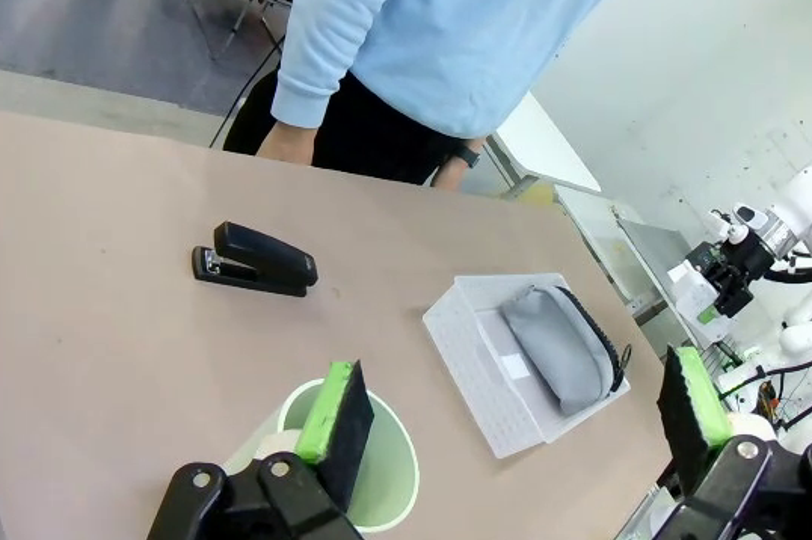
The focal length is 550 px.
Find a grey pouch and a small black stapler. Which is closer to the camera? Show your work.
Grey pouch: pixel (559, 337), depth ≈ 74.2 cm
Small black stapler: pixel (248, 260), depth ≈ 44.8 cm
Depths: 44.8 < 74.2
Closer to the camera: small black stapler
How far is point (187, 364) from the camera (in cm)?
38.0
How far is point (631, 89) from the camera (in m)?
3.217
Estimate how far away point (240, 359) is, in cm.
42.1
